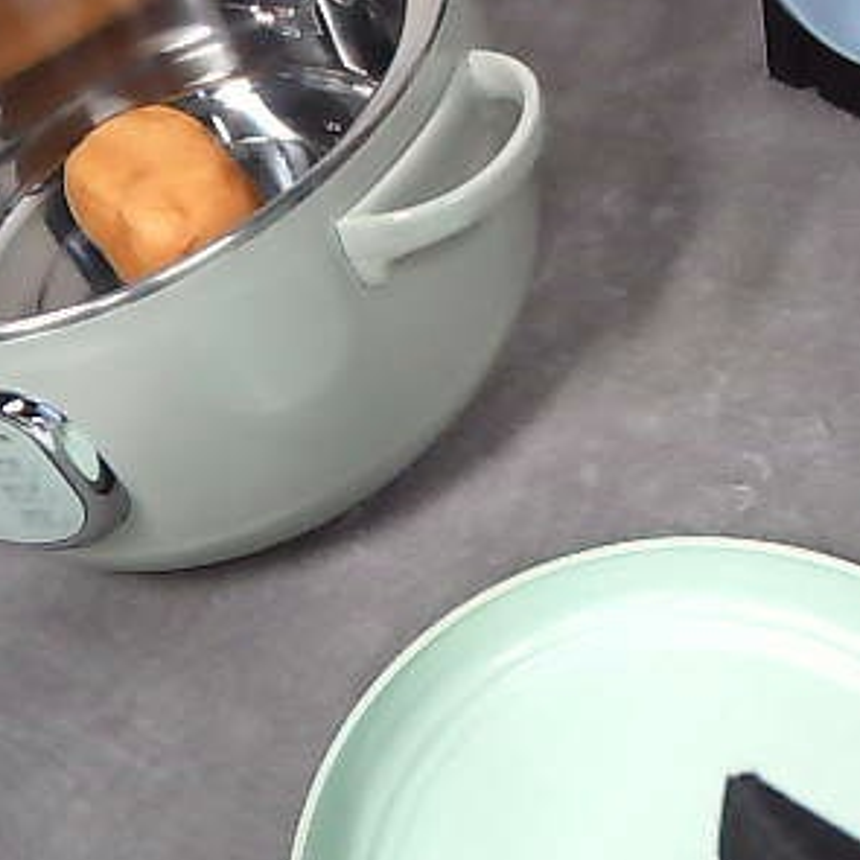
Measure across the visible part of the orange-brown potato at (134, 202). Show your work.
Actual size ~ 5.5 cm
Edge pixels: (89, 237), (217, 140)
Size in the image = sqrt((217 - 89)**2 + (237 - 140)**2) = 161 px
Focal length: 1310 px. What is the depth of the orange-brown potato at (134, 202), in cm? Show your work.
Depth = focal length * actual size / size in the image = 1310 * 5.5 / 161 = 44.8 cm
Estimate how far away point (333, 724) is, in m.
0.404
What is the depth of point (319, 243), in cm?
35.1
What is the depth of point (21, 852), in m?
0.415
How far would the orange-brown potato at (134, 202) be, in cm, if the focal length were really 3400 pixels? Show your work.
Depth = focal length * actual size / size in the image = 3400 * 5.5 / 161 = 116.1 cm
